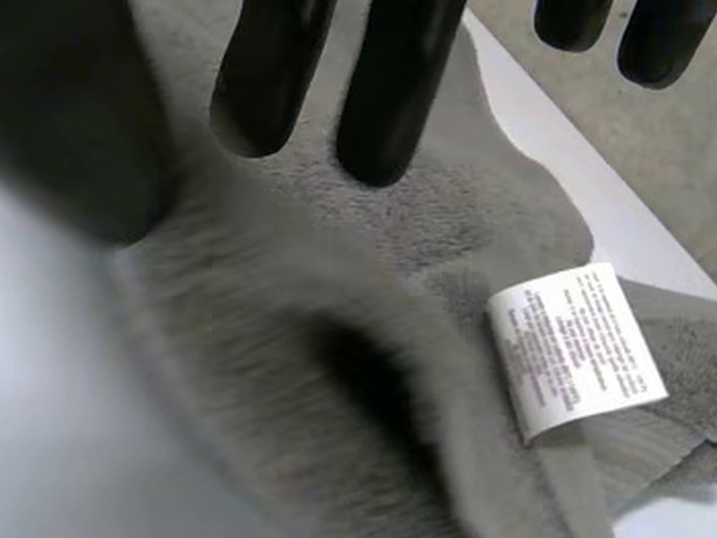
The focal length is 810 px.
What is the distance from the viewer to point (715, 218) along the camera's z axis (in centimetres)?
67.2

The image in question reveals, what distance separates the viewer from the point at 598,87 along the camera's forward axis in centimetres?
75.2

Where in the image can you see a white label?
(574, 352)

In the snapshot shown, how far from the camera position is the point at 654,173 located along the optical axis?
2.331 ft

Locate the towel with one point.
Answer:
(303, 366)

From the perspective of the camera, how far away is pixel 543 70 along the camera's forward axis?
2.607 feet

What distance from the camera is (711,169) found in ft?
2.22
